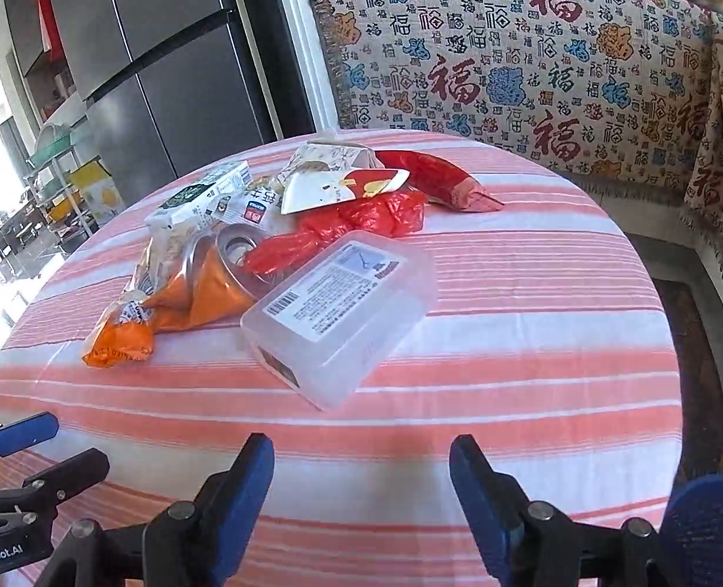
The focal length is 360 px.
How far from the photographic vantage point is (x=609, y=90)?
22.64 inches

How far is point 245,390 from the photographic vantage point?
0.173 meters

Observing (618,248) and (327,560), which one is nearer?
(327,560)

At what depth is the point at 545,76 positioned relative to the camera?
2.041 feet

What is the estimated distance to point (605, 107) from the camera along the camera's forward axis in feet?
1.988

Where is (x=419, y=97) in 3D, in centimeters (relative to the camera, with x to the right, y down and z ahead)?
(13.7, -47.8, 77.7)

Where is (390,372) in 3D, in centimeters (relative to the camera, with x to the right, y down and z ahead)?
(1.4, 3.7, 16.8)

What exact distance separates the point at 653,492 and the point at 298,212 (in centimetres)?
25.0

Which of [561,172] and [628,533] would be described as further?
[561,172]

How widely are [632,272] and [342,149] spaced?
0.833 ft

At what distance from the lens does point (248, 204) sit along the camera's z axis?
257 mm

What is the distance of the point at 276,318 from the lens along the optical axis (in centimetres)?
17.2

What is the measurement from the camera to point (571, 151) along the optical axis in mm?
718

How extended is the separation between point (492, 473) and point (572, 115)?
2.844 ft

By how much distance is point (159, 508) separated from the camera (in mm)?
126

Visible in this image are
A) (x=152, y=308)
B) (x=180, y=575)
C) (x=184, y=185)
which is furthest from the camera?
(x=184, y=185)

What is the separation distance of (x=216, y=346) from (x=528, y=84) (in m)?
0.819
